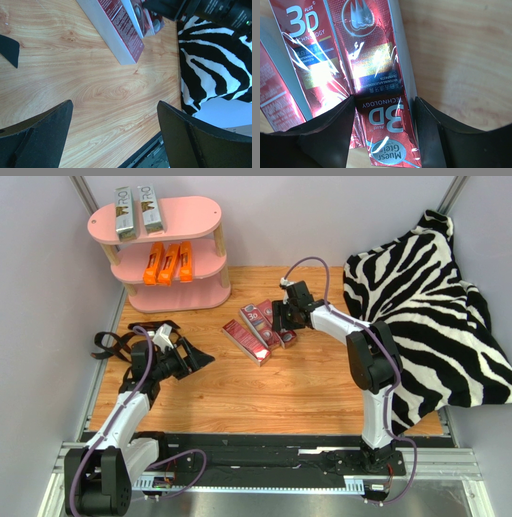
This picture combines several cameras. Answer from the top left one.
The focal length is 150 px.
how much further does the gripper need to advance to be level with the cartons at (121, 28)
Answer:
Something like 175 mm.
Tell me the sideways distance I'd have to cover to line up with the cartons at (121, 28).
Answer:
Should be 11 mm to the right.
